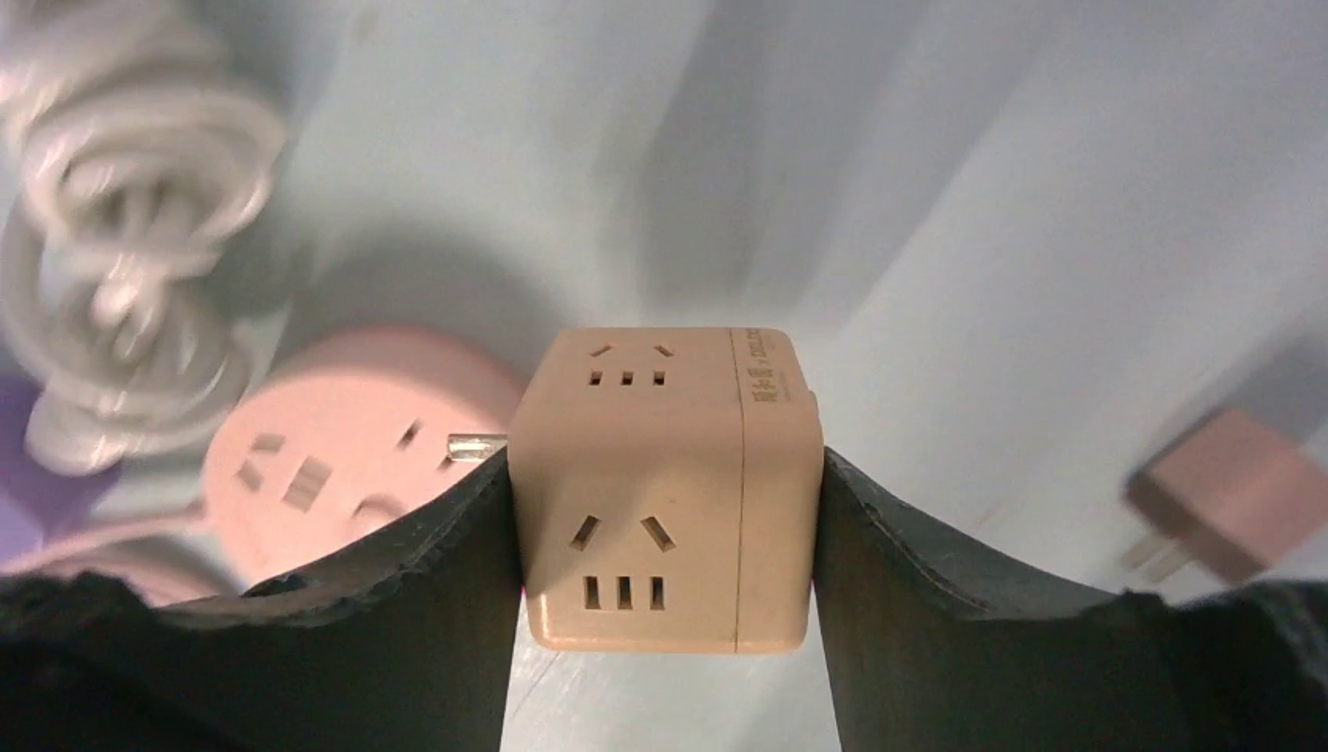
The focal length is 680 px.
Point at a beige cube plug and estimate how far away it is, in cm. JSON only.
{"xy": [666, 486], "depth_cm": 12.4}
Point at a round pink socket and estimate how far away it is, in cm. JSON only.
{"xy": [337, 447], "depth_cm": 18.5}
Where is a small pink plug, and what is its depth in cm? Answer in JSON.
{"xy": [1230, 494], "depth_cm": 20.4}
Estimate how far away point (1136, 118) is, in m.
0.177
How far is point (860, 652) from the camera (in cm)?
10.0
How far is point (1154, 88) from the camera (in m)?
0.173
